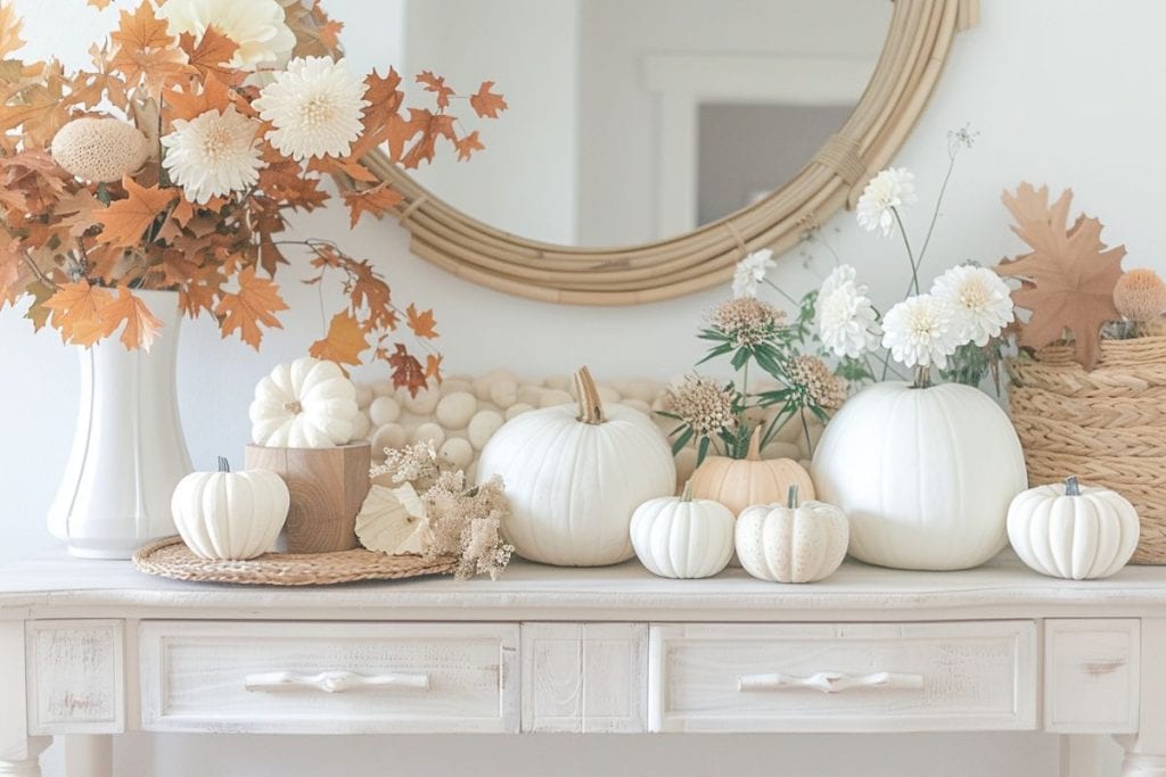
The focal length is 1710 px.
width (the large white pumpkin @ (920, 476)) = 0.18 meters
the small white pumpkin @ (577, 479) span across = 0.16 meters
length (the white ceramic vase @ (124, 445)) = 0.25 meters
